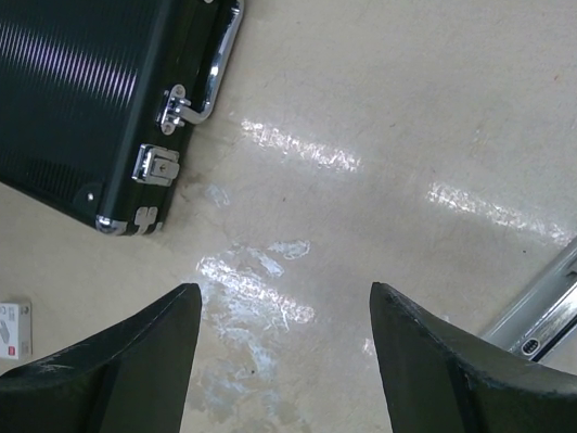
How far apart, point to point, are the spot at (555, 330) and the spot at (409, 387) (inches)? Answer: 6.8
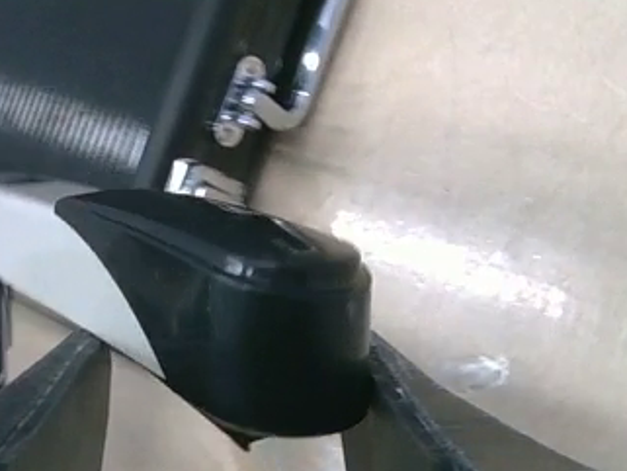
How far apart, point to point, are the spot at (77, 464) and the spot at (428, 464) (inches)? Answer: 2.3
